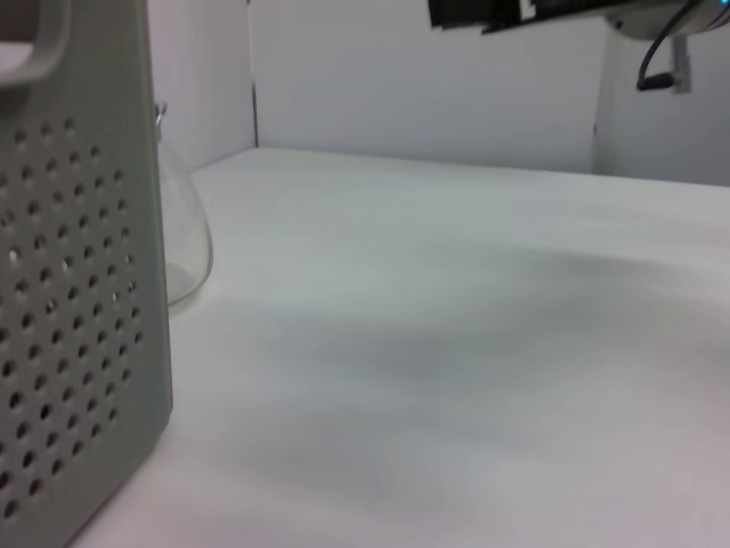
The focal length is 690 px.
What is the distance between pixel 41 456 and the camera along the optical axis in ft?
0.696

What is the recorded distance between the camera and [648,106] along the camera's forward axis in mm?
736

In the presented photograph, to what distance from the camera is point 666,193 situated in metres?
0.670

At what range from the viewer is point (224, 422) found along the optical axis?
31.2cm

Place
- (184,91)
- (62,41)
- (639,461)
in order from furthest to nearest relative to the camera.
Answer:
(184,91) > (639,461) > (62,41)

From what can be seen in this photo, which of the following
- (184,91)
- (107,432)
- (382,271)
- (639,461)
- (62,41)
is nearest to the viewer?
(62,41)

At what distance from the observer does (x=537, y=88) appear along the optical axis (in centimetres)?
75.6

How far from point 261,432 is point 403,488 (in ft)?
0.230

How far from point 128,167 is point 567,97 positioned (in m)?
0.617

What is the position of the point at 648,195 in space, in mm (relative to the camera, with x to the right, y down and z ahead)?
(274, -78, 661)

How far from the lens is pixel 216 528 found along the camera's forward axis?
0.252 metres

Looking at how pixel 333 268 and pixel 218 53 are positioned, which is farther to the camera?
pixel 218 53

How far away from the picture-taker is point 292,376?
13.78 inches

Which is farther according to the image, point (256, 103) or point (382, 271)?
point (256, 103)

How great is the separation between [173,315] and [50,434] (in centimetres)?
20.4

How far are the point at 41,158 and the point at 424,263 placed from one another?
1.078 feet

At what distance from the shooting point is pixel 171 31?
0.676 metres

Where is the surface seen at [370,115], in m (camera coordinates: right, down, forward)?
(0.015, -0.191, 0.816)

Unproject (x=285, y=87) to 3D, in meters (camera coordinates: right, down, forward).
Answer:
(-0.086, -0.229, 0.831)

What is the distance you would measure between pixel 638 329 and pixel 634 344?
0.77 inches

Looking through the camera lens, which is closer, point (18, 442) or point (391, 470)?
point (18, 442)

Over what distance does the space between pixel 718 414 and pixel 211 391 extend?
236mm

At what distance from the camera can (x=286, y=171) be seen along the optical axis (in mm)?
748
